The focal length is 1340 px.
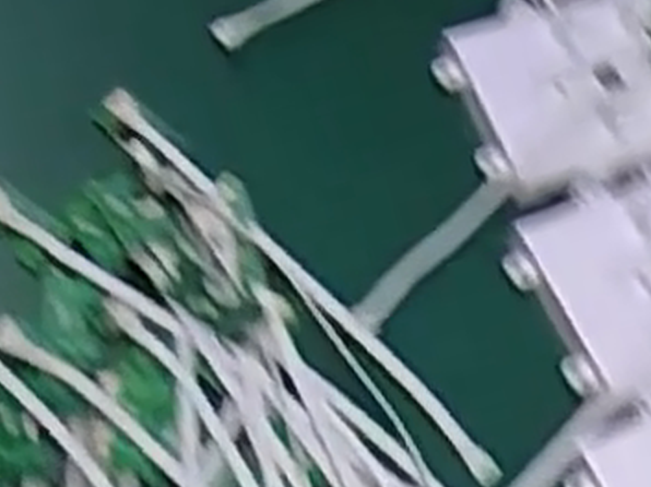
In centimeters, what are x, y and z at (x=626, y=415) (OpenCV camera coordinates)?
(8.5, 4.9, 39.3)

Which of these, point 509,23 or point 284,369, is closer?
point 284,369

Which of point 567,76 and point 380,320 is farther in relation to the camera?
point 567,76

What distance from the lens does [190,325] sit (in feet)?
1.27

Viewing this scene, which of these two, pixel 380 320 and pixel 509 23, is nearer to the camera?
pixel 380 320

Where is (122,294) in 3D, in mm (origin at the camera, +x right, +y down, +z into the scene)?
(-59, 15, 391)

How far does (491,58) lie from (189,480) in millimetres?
174

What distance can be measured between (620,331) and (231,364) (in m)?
0.11

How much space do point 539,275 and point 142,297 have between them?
0.12 meters

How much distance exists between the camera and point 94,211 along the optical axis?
0.40 meters

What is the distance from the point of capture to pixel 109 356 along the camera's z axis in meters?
0.39

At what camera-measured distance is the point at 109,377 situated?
14.97 inches

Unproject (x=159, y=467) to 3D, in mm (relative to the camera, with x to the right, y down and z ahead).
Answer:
(-45, 61, 368)

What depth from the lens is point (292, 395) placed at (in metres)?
0.39

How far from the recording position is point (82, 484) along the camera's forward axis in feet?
1.19

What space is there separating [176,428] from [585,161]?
0.16 meters

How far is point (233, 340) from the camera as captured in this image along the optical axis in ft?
1.26

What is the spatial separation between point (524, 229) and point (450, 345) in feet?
0.15

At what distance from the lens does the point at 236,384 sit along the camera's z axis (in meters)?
0.38

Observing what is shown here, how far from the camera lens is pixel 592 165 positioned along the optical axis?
43.2 cm
